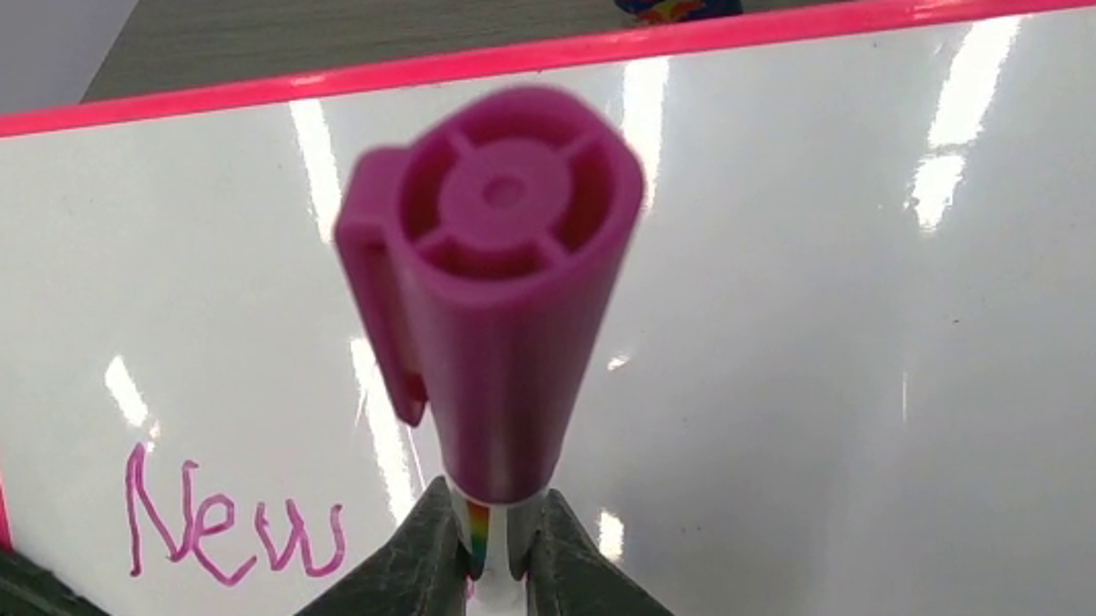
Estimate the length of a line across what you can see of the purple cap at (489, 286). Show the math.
Real span ~ 1.6 cm
Opposite edges: (336, 235), (597, 322)
Span in pixels = sqrt((597 - 336)**2 + (322 - 235)**2) = 275 px
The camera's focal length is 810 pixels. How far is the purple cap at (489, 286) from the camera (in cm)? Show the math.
Distance = focal length * real span / span in pixels = 810 * 1.6 / 275 = 4.7 cm
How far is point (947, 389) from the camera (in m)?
0.15
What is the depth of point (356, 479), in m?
0.20
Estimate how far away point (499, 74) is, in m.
0.17
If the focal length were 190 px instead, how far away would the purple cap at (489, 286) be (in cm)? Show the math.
Distance = focal length * real span / span in pixels = 190 * 1.6 / 275 = 1.1 cm
